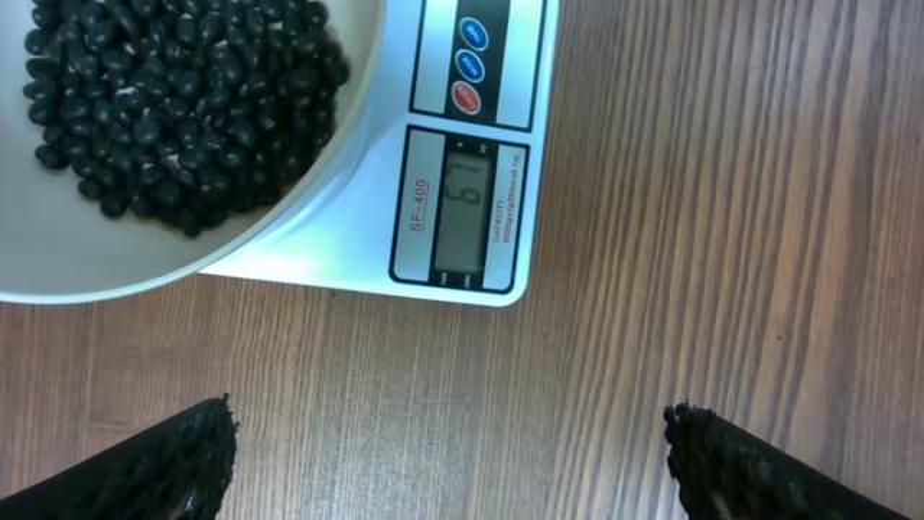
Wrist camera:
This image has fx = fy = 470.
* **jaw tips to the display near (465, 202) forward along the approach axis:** 12.5cm
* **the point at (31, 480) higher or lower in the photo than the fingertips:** lower
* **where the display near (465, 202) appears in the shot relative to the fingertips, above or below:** above
